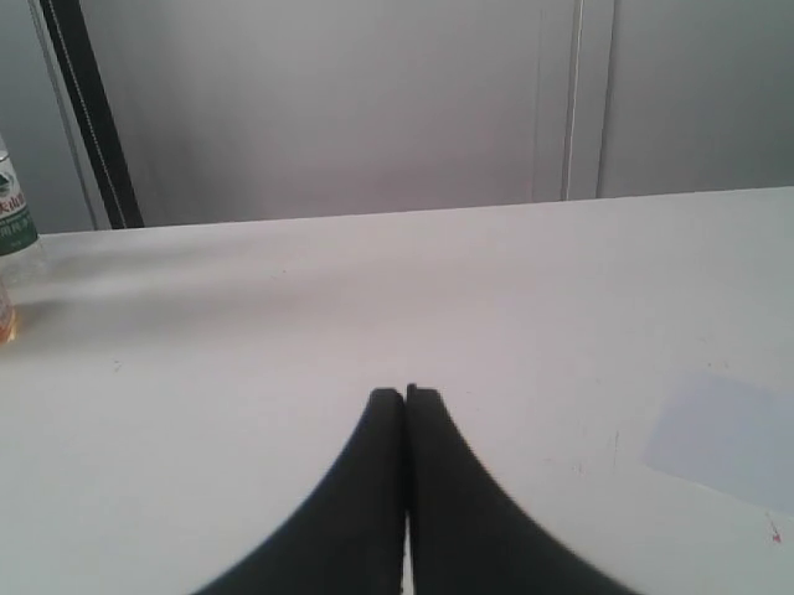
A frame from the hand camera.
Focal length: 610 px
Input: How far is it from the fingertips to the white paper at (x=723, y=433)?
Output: Roughly 33.3 cm.
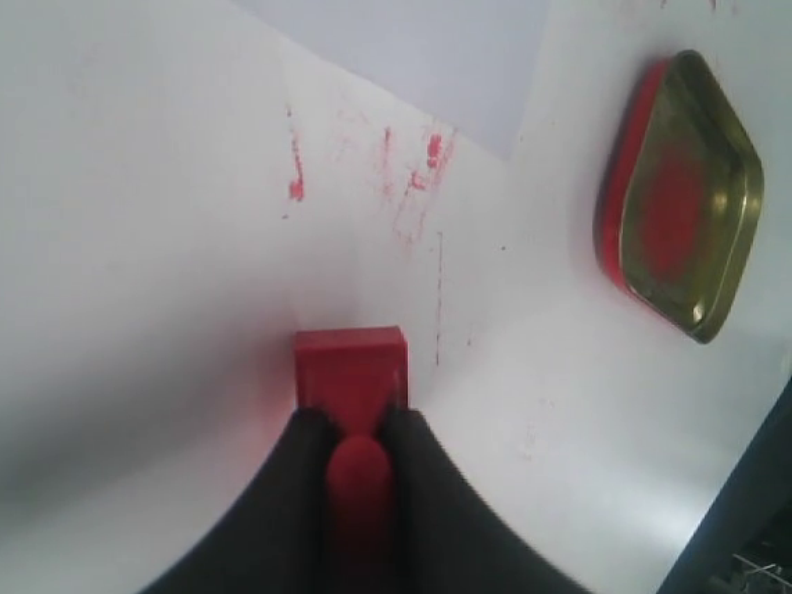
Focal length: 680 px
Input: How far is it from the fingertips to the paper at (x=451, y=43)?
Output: Roughly 9.7 cm.
